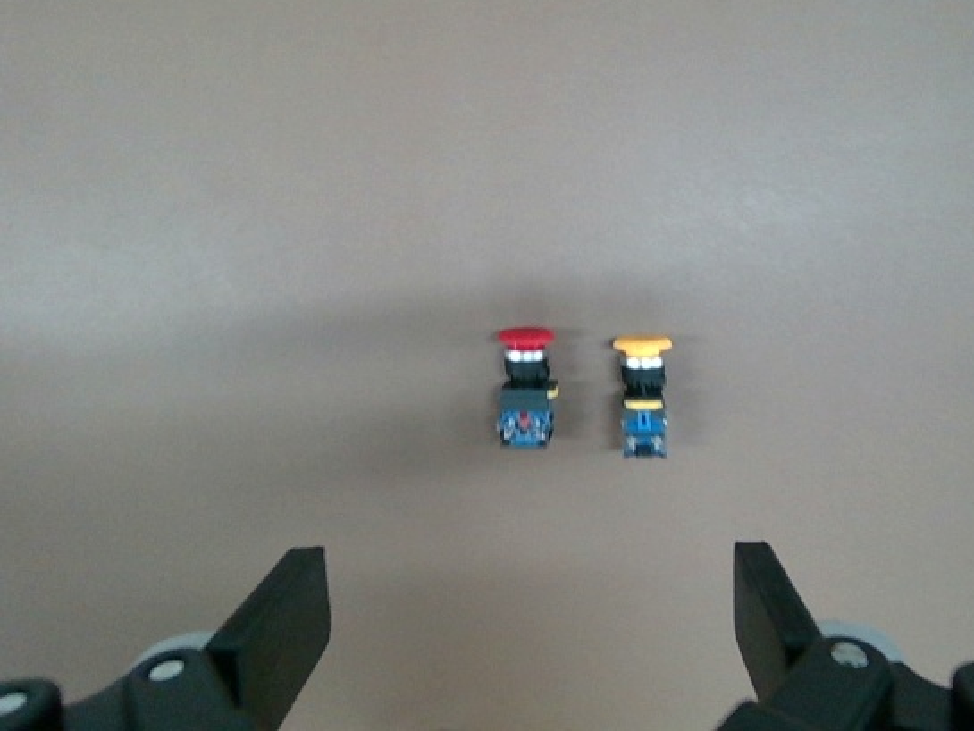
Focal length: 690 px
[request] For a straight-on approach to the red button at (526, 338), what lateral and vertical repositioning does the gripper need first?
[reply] 19 millimeters left, 3 millimeters up
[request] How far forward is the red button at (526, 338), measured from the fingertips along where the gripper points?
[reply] 298 millimeters
